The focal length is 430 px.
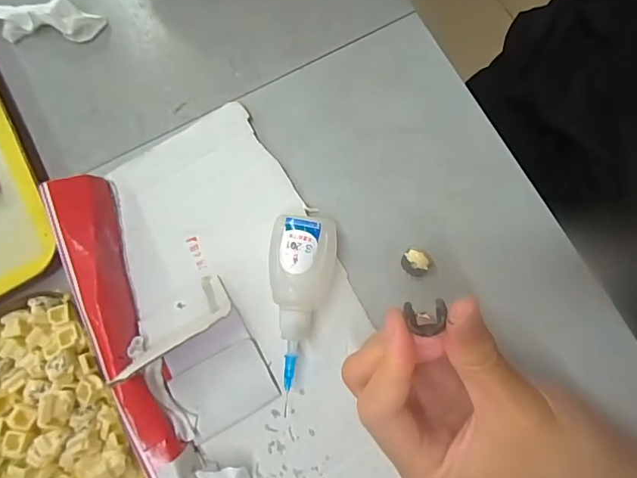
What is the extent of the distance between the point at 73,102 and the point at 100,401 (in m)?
0.190

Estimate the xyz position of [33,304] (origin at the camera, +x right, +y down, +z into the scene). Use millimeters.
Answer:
(-157, 36, 247)

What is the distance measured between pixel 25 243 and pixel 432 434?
10.18 inches

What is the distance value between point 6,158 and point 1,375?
130mm

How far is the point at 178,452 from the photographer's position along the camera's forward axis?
0.222m

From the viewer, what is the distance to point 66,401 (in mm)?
231

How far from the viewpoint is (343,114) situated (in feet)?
0.891

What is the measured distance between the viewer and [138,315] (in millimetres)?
256

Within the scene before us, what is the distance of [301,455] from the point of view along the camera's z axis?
0.235m

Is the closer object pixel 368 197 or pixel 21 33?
pixel 368 197

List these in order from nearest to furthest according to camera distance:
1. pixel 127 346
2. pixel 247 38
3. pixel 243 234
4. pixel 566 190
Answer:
pixel 127 346 → pixel 243 234 → pixel 247 38 → pixel 566 190

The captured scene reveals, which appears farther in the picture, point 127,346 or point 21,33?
point 21,33

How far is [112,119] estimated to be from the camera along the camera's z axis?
0.287 m

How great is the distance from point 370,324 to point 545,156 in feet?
0.735

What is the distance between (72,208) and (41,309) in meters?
0.058

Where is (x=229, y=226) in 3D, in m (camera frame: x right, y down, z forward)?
(-0.054, -0.008, 0.263)

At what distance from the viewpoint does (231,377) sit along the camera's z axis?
0.798 ft

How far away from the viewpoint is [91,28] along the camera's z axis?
29.3cm

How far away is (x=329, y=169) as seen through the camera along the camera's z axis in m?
0.264

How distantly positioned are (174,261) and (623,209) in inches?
13.24

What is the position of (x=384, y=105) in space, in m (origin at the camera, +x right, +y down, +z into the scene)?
(0.043, -0.086, 0.271)

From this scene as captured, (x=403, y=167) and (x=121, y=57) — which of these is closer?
(x=403, y=167)

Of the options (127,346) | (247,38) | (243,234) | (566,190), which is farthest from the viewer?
(566,190)
